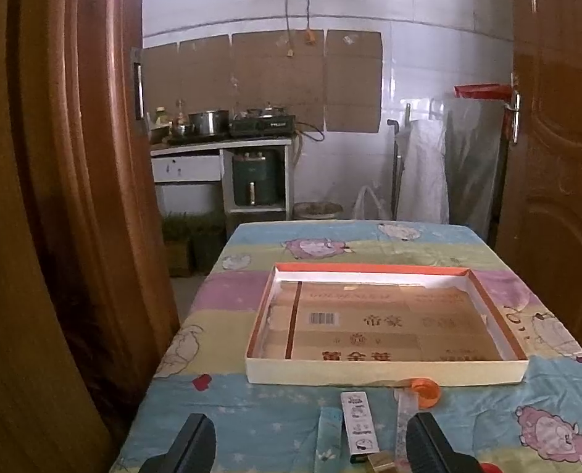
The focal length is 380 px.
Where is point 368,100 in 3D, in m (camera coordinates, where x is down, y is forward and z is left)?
(-0.855, 2.211, -0.458)

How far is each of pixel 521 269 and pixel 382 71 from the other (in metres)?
1.573

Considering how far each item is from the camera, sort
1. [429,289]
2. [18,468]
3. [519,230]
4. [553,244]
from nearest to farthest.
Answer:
[18,468], [429,289], [553,244], [519,230]

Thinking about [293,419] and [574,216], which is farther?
[574,216]

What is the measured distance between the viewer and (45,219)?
11.61 inches

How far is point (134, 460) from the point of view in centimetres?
26.5

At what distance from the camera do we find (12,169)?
206 mm

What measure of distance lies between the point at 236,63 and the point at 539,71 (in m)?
1.755

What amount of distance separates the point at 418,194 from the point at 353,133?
793 mm

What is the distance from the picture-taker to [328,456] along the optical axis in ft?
0.868

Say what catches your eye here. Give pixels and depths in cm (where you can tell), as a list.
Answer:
- white printed box (358, 424): 29.6 cm
- teal stick box (328, 447): 27.3 cm
- kitchen counter (218, 146): 182.8 cm
- clear tube (403, 415)

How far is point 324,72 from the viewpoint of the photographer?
7.128 feet

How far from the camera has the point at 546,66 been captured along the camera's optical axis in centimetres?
85.1

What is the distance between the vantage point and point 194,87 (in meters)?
2.237

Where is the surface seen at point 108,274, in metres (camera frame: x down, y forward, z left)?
(0.029, 0.334, 0.175)

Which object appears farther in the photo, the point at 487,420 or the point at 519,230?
the point at 519,230

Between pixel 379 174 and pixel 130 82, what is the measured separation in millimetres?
2116

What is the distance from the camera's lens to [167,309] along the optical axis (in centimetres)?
45.4
